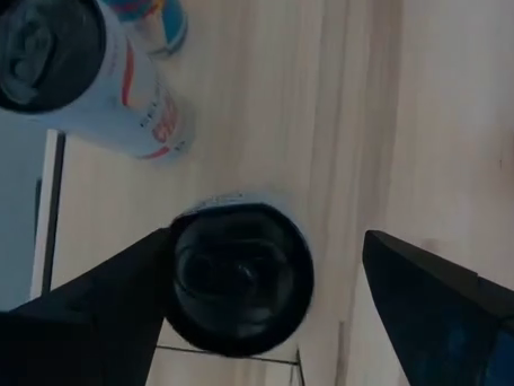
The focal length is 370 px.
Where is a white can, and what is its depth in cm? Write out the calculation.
Position in the image: (56, 64)
Edges: (57, 128), (108, 9)
Span in pixels = √((108 - 57)² + (128 - 9)²) = 129 px
Actual span ≈ 4.9 cm
Distance from the camera = focal length × actual span / span in pixels = 370 × 4.9 / 129 = 14.1 cm
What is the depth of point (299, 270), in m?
0.119
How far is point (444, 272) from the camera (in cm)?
7.8
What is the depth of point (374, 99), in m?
0.319
